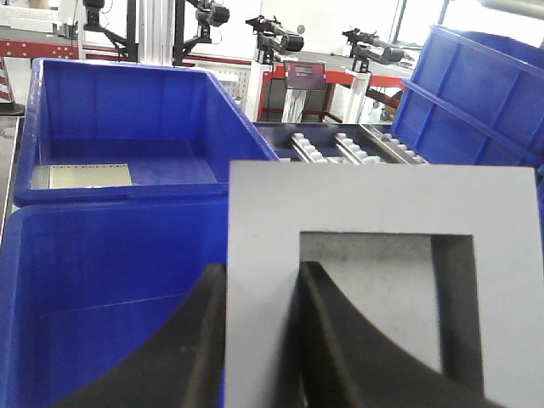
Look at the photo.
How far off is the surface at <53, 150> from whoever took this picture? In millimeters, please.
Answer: 851 mm
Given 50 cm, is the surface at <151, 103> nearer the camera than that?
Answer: no
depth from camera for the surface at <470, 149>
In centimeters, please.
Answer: 102.8 cm
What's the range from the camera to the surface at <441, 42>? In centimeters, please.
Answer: 109.5 cm
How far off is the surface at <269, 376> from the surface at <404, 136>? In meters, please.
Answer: 1.232 m
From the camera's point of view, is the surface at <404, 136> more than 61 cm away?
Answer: yes
